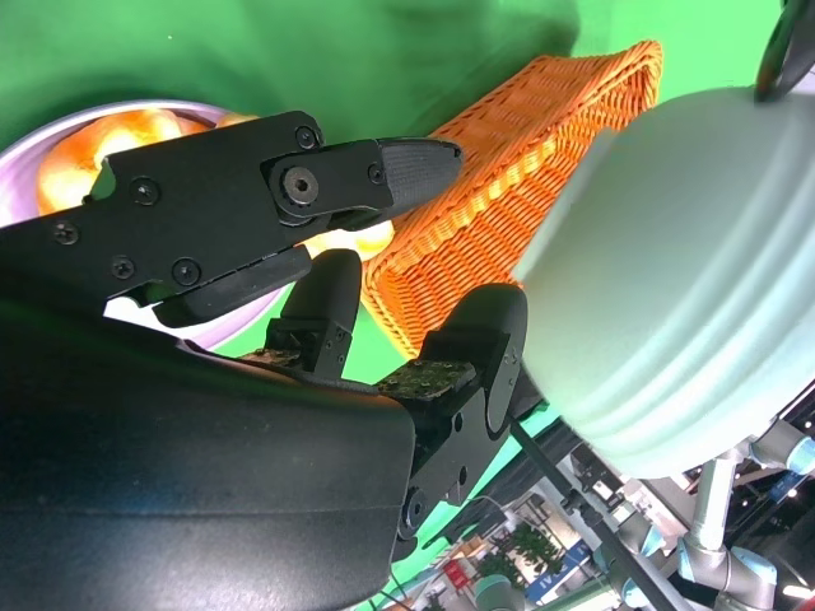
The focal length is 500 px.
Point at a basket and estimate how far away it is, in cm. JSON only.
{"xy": [508, 191], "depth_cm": 49.3}
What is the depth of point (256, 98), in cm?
29.1
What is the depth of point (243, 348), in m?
0.422
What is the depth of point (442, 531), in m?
1.210
